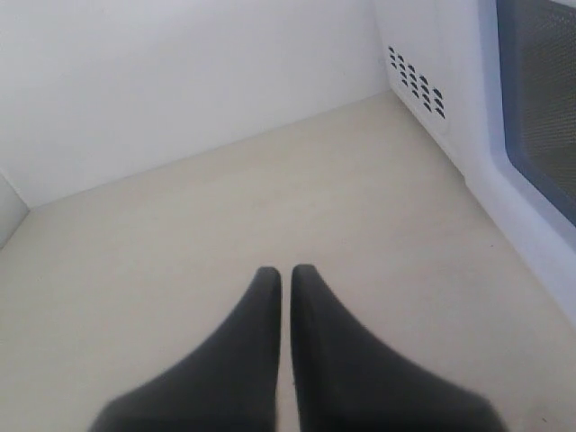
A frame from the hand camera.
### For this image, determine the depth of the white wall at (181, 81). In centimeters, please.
60.0cm

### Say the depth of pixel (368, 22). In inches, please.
22.6in

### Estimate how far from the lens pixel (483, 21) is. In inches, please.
10.2in

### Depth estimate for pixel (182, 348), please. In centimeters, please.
36.4cm

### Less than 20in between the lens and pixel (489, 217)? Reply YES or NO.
YES

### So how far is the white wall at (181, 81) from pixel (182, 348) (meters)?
0.370m

